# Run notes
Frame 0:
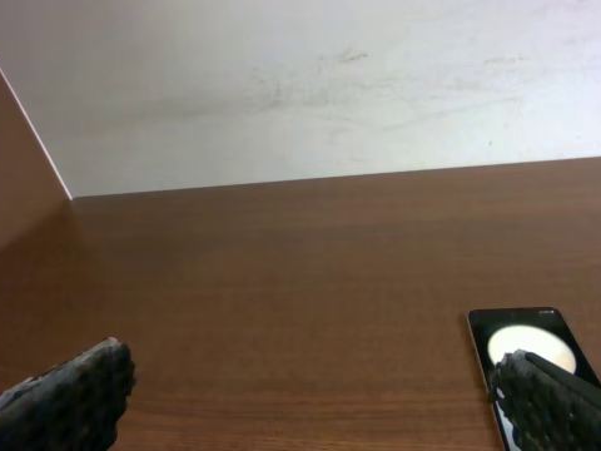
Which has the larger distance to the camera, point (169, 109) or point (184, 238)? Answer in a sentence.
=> The more distant is point (169, 109).
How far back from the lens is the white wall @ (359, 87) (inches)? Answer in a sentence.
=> Its depth is about 22.0 inches.
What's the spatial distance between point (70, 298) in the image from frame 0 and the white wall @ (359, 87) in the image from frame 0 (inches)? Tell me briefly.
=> Roughly 17.5 inches.
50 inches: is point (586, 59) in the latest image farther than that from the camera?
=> No.
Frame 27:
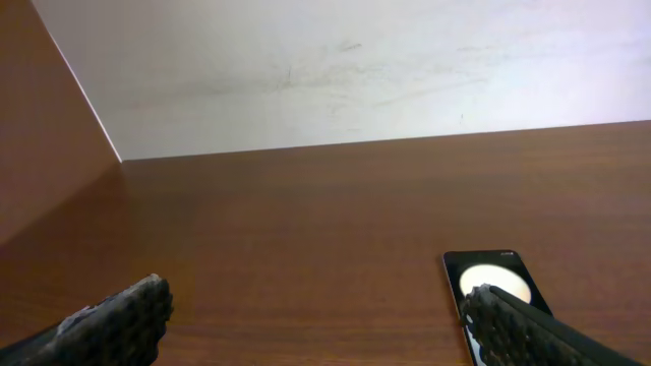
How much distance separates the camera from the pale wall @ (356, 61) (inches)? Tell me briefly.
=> Close to 21.9 inches.
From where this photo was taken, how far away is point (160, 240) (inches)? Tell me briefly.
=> Maybe 17.3 inches.
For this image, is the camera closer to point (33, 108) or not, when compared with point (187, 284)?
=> No.
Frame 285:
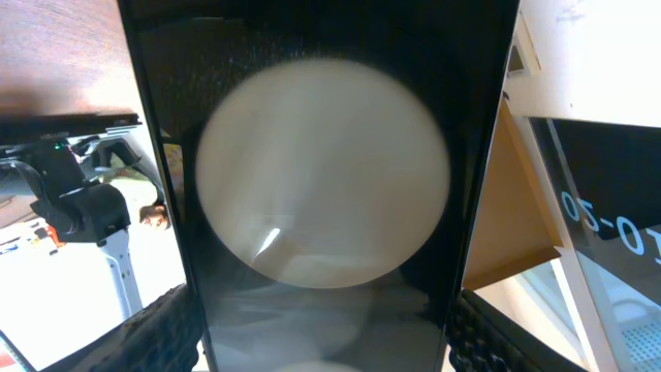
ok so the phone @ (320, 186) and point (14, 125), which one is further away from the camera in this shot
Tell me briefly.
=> Probably point (14, 125).
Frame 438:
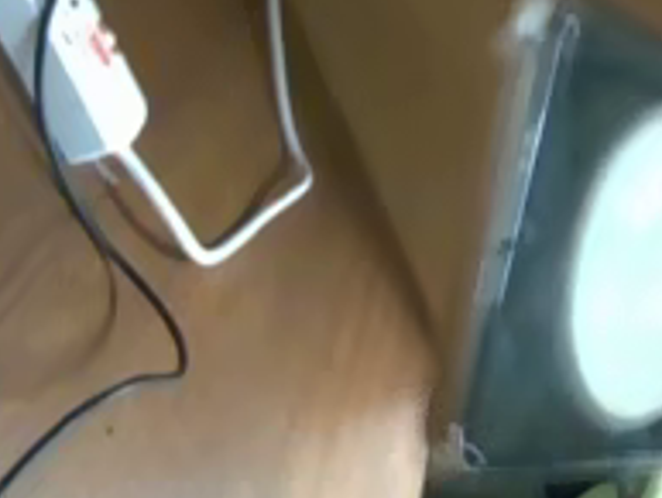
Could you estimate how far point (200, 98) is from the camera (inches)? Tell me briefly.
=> About 29.1 inches from the camera.
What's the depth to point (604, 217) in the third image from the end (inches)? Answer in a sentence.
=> I'd estimate 14.1 inches.
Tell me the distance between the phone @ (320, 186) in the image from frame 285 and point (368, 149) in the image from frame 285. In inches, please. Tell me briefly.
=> Somewhere around 0.5 inches.
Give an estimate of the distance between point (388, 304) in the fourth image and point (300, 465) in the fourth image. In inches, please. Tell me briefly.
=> ~10.7 inches
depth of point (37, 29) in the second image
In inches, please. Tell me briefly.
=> 22.5 inches or so.
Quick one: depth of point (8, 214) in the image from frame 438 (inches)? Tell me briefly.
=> 20.9 inches from the camera.
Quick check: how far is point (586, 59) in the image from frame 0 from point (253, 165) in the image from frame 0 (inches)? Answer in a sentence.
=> It comes to 18.9 inches.
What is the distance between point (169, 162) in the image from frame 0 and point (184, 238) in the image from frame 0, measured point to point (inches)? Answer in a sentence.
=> It comes to 7.5 inches.
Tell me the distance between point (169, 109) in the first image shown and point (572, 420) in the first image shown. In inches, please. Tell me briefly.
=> Roughly 25.3 inches.
